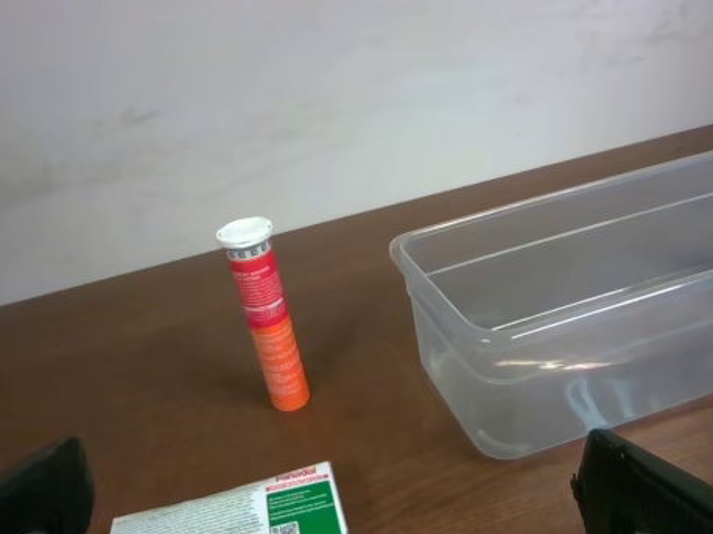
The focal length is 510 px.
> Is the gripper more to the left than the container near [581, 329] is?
Yes.
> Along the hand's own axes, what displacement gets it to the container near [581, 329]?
11.4 cm right, 5.2 cm down and 13.3 cm forward.
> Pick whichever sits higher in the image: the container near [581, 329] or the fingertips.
The container near [581, 329].
